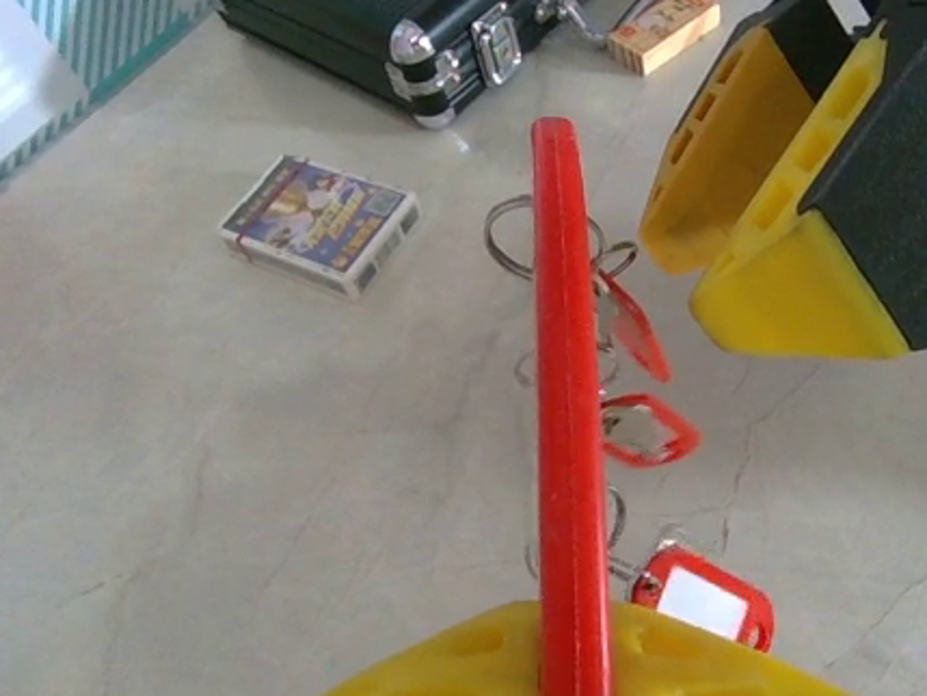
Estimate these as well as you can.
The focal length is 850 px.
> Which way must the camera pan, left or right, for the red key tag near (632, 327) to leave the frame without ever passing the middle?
left
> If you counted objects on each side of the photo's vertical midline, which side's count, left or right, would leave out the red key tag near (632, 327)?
left
